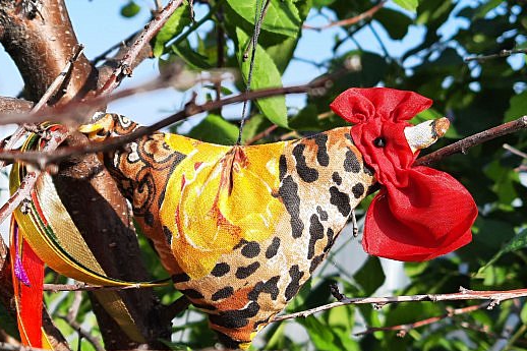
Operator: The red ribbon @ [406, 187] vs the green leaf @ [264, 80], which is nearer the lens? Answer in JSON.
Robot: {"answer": "red ribbon"}
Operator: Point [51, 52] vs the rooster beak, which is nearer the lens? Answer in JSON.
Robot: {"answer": "rooster beak"}
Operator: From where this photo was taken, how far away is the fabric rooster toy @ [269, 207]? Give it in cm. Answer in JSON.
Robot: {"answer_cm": 37.5}
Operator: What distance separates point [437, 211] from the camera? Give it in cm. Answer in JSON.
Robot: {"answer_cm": 38.1}
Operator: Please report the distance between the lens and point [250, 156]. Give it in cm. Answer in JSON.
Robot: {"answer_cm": 38.3}
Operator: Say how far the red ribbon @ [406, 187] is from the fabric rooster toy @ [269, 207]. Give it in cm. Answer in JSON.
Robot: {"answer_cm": 4.8}
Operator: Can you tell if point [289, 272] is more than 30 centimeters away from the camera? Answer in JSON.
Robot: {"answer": true}
